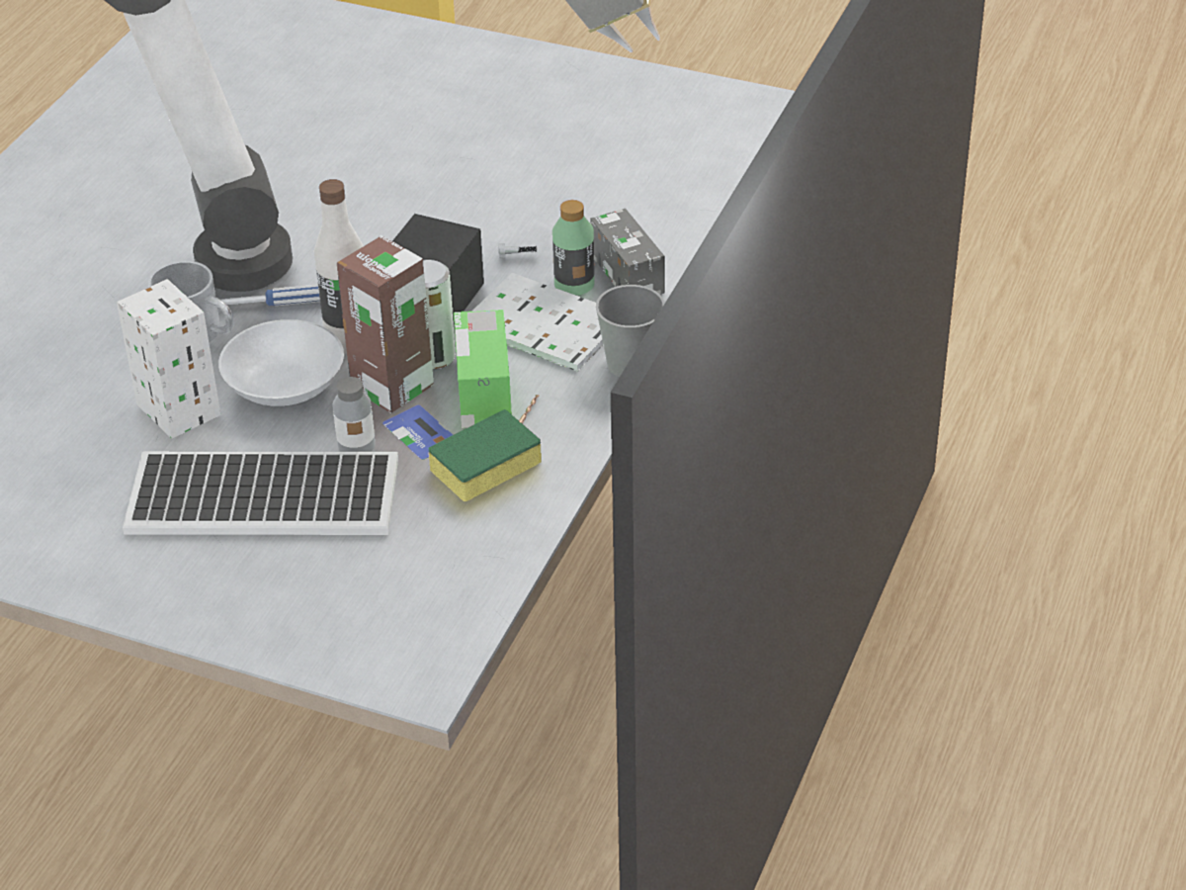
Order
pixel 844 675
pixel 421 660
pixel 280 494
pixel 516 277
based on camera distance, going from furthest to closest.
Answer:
1. pixel 844 675
2. pixel 516 277
3. pixel 280 494
4. pixel 421 660

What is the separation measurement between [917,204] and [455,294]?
2.018ft

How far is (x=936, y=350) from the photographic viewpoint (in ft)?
11.03

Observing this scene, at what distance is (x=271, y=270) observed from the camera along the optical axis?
9.566ft

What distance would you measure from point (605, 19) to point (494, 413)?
1.784ft

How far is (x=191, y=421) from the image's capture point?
8.900 ft

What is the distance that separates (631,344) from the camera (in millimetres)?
2730

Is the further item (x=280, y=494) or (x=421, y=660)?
(x=280, y=494)

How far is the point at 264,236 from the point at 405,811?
0.82 meters

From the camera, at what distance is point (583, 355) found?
2794mm

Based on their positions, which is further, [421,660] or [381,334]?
[381,334]

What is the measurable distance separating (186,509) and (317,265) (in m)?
0.36

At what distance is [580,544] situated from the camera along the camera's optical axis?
11.519ft

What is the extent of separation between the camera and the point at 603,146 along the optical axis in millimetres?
3156

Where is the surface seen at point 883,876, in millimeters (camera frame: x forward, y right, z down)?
(3021, 385, 573)

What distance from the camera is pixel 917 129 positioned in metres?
2.83

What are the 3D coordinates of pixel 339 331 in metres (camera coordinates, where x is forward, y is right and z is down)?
(2.800, -0.312, -0.139)

